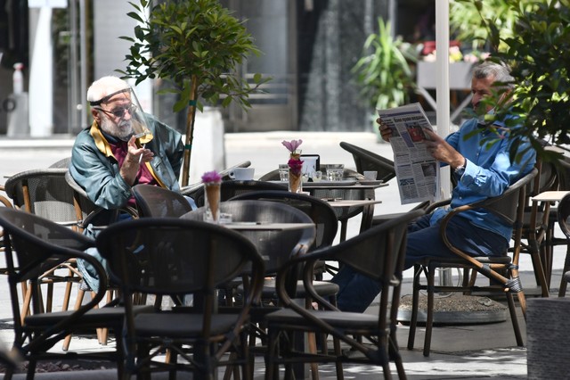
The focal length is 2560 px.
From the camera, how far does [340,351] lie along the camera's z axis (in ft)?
37.7

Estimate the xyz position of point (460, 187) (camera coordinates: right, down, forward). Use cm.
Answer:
(92, -1, 1339)

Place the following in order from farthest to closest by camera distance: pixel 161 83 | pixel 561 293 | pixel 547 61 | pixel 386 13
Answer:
pixel 386 13 → pixel 161 83 → pixel 561 293 → pixel 547 61

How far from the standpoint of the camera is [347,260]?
30.7 feet

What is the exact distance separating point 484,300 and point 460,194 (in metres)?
2.22

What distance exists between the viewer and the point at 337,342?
428 inches

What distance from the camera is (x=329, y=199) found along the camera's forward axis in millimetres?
13406

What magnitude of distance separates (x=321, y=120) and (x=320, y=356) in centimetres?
4368

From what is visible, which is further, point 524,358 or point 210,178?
point 524,358

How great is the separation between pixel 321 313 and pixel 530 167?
394cm

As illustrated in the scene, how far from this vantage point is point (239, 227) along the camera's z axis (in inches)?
374

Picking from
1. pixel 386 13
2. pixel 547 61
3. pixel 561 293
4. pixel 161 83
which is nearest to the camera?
pixel 547 61

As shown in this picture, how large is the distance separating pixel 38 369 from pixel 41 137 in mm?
36118

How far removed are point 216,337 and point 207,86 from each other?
7283 millimetres

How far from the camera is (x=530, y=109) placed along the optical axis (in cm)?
882

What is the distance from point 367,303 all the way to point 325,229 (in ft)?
3.99

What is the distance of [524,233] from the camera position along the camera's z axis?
50.6ft

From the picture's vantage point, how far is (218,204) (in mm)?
9836

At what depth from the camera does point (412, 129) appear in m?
12.8

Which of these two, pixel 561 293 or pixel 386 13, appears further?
pixel 386 13

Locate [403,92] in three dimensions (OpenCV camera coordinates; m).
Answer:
(2.22, -1.82, 47.66)

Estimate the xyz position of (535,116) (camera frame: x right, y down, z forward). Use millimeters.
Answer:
(848, -248, 8641)

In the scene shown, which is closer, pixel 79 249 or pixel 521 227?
pixel 79 249
